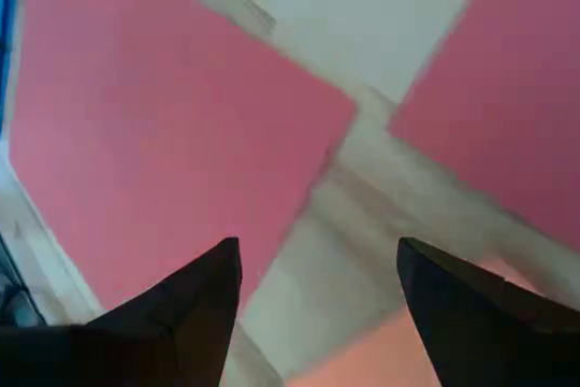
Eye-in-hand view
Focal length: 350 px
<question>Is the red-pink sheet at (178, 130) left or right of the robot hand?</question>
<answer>Left.</answer>
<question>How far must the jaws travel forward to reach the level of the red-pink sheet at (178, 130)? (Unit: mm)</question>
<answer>96 mm.</answer>
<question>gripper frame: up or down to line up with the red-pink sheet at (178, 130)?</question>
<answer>Up.</answer>
